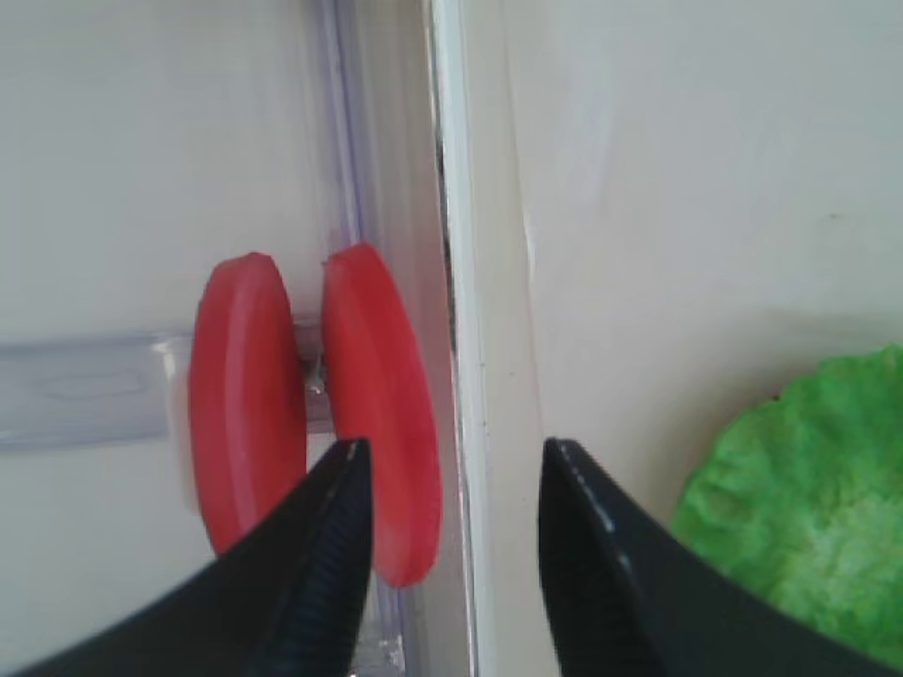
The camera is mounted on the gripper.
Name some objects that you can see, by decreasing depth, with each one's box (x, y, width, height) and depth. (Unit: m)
green lettuce: [672, 346, 231, 321], 0.210 m
white plastic container: [0, 0, 471, 677], 0.199 m
red oblong object: [323, 244, 119, 343], 0.140 m
red oblong object: [188, 252, 118, 301], 0.136 m

